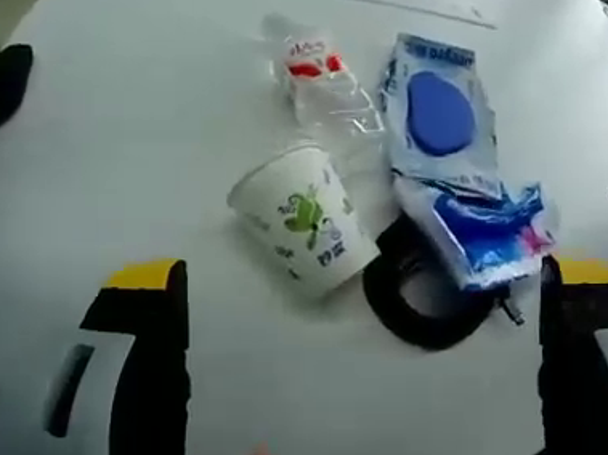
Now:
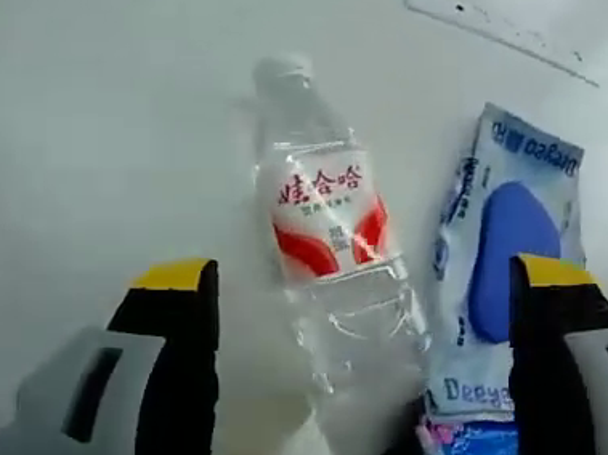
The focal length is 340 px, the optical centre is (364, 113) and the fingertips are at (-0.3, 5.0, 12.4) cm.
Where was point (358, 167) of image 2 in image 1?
[322, 42]
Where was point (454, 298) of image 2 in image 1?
[398, 124]
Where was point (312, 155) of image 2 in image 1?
[301, 38]
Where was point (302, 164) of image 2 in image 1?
[297, 41]
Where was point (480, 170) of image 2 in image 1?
[400, 65]
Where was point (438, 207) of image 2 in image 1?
[378, 87]
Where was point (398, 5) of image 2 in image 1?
out of view
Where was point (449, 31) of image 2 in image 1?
[371, 6]
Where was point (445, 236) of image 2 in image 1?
[384, 93]
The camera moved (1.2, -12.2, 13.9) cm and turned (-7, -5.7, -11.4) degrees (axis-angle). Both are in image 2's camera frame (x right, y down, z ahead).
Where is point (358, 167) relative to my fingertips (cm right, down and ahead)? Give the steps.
Match in image 1: (322, 42)
Lens distortion: small
Corrected for the turn = (322, 42) rotated by (7, 5.7, 11.4) degrees = (374, -6)
Shift in y = -6 - 167 = -173 px
Pixels from centre = -6 - 113 = -119 px
Depth = (focal length * move down - pixels from centre * move ahead) / shift = (340 * (-12.2) - (-119) * 13.9) / (-173) = (-4148 - (-1654.1)) / (-173) = -2493.9 / (-173) = 14.4 cm
Right of the camera = (x - centre x) * depth / focal length = (358 - 364) * 14.4 / 340 = -0.3 cm
Down from the camera = (y - centre y) * depth / focal length = (167 - 113) * 14.4 / 340 = 2.3 cm
Offset = (right, down, depth) - fingertips = (-0.3, 2.3, 14.4) - (-0.3, 5.0, 12.4) = (0.0, -2.7, 2.0) cm
Between the fingers? no
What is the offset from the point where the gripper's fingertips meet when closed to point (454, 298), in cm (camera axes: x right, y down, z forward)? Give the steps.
Match in image 1: (398, 124)
Lens distortion: too large to triangulate
Estimated depth: about 16.5 cm
Right of the camera: about 5.0 cm
Down from the camera: about 10.4 cm
Offset = (right, down, depth) - fingertips = (5.0, 10.4, 16.5) - (-0.3, 5.0, 12.4) = (5.3, 5.4, 4.1) cm
Between the fingers? no
